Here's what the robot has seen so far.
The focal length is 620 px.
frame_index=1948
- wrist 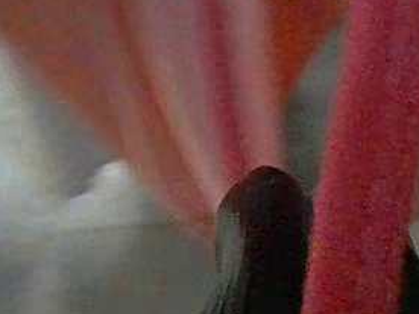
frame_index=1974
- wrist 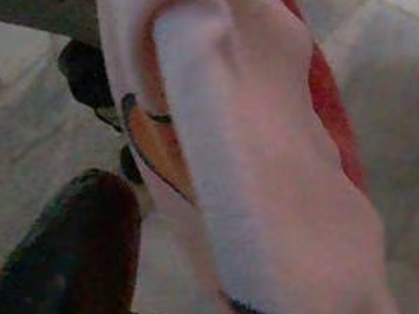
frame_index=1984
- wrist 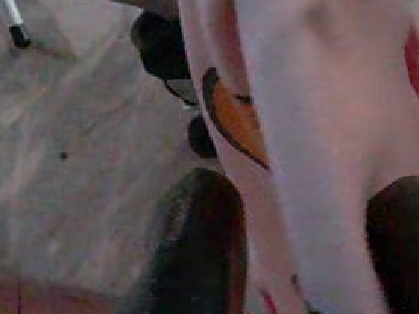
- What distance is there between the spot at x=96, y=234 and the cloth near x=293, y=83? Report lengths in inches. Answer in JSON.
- {"result_in": 32.7}
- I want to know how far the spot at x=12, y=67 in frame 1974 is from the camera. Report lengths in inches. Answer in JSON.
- {"result_in": 38.8}
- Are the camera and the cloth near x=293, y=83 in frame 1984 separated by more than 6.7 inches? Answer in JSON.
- {"result": false}
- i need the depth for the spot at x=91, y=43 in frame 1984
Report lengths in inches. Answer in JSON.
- {"result_in": 38.8}
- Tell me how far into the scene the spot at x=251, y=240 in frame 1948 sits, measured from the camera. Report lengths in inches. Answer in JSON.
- {"result_in": 2.7}
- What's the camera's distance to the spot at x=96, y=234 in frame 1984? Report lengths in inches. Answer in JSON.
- {"result_in": 34.6}
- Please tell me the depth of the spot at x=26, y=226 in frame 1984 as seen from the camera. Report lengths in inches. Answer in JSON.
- {"result_in": 36.3}
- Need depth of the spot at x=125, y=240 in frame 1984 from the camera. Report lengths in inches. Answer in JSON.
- {"result_in": 33.8}
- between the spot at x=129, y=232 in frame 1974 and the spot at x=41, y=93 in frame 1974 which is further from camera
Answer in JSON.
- {"result": "spot at x=41, y=93 in frame 1974"}
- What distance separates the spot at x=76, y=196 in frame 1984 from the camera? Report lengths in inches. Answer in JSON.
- {"result_in": 35.8}
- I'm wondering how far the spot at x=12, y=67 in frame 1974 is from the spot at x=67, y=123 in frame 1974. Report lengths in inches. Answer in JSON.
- {"result_in": 5.6}
